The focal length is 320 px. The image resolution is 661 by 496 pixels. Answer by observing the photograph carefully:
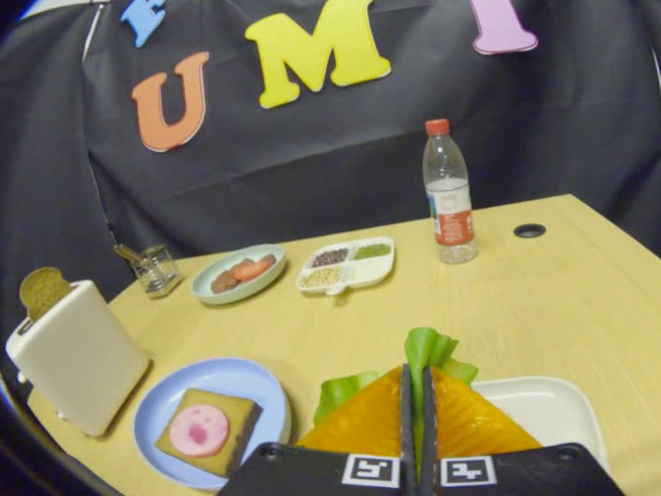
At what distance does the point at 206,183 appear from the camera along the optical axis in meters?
0.905

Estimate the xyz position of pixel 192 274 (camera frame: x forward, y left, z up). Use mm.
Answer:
(785, 366, -80)

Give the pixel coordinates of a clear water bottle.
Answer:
[449,198]

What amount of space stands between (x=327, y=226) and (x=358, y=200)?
0.120 meters

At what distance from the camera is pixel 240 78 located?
764 mm

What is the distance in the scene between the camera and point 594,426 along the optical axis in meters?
0.138

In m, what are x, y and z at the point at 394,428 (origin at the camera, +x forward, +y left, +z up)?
(0.091, -0.016, -0.069)

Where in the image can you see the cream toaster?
(78, 358)

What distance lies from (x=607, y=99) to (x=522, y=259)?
599mm

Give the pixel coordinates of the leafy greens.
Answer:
[431,350]

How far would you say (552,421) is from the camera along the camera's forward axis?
0.169 metres

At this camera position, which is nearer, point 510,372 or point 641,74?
point 510,372

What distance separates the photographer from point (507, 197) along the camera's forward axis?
28.49 inches

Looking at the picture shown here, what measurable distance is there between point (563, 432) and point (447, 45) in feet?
2.782

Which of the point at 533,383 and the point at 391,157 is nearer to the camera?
the point at 533,383

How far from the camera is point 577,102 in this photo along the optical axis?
543 millimetres

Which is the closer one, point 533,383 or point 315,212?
point 533,383

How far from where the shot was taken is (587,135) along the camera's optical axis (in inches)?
22.51

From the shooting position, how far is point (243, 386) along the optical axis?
12.57 inches

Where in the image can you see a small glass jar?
[156, 267]

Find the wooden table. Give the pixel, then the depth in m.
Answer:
[585, 323], 0.250 m

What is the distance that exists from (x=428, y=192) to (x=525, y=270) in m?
0.187

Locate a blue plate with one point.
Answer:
(166, 404)
